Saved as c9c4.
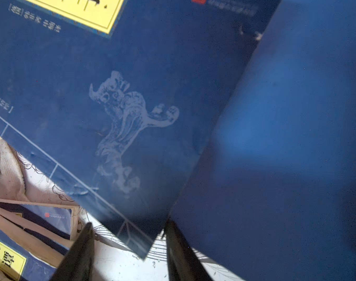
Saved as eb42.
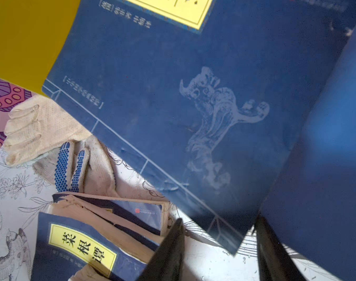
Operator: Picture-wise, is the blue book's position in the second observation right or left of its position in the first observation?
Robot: Right.
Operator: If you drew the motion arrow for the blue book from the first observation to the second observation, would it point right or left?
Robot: Right.
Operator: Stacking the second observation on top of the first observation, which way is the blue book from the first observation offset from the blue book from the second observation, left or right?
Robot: Left.
